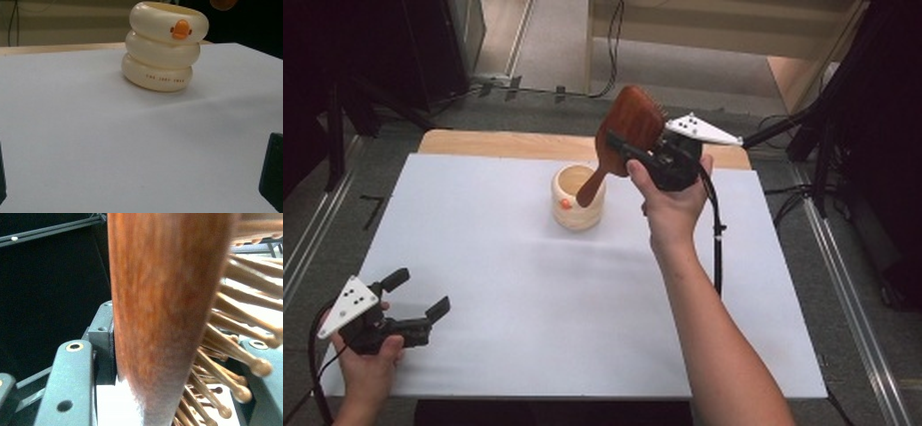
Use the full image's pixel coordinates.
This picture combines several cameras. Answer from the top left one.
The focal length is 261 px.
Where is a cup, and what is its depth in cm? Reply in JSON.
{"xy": [161, 47], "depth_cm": 32.4}
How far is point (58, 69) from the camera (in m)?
0.381
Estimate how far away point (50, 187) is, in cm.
19.4
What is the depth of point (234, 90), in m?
0.408
